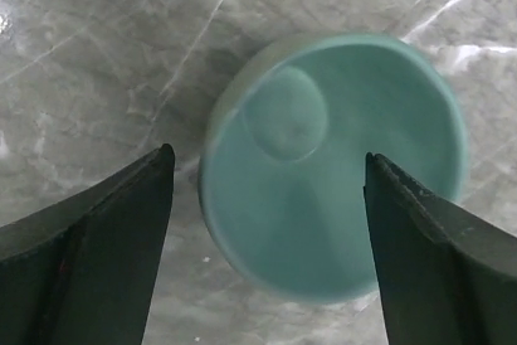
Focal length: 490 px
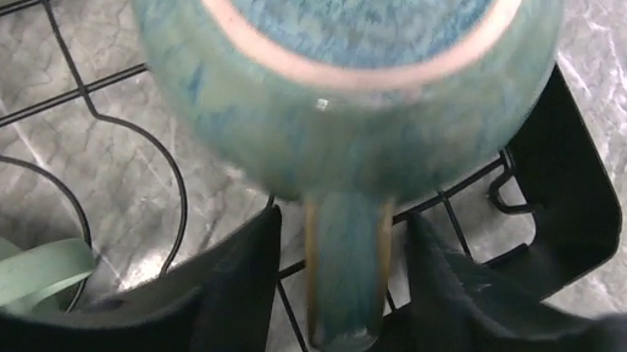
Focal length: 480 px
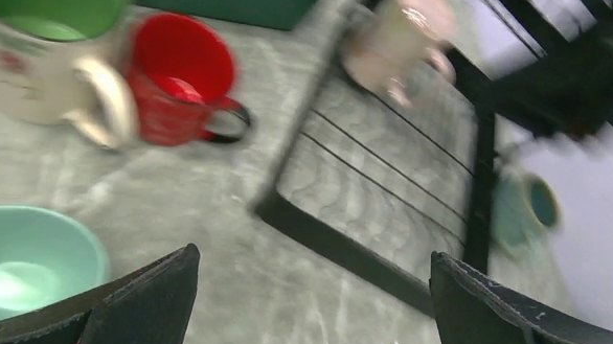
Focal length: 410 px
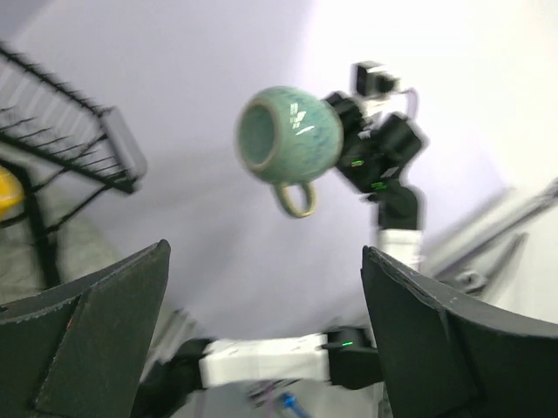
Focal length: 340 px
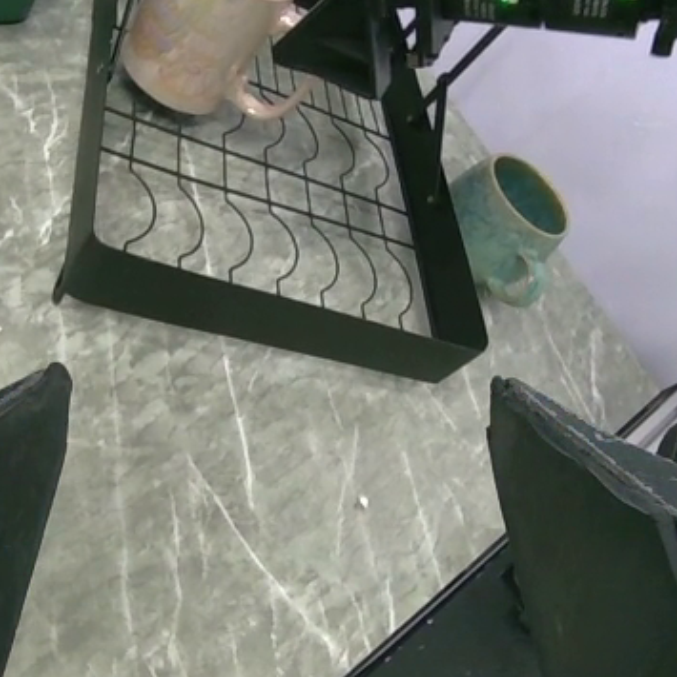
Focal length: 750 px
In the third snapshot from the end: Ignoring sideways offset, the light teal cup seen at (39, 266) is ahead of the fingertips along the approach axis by 0.065 m.
